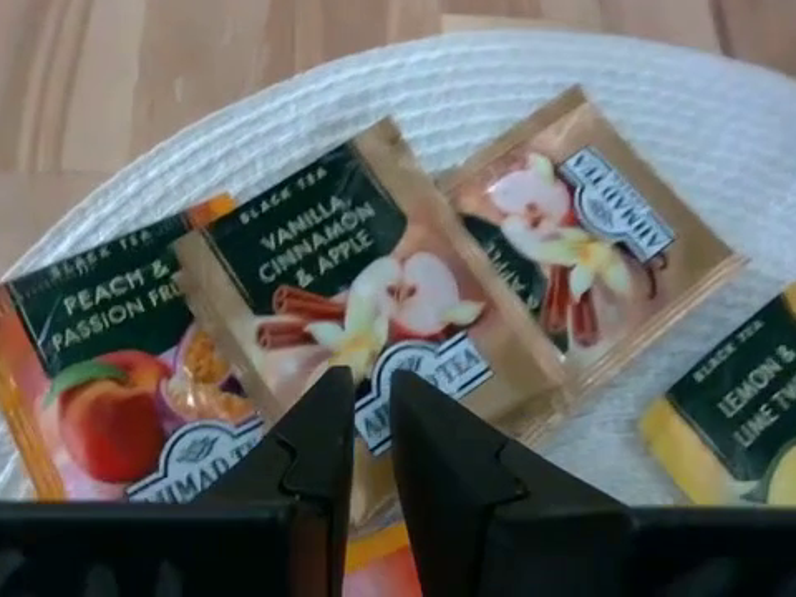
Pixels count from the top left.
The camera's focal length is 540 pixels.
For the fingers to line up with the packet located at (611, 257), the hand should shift 0.06 meters to the right.
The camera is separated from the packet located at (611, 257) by 0.14 meters.
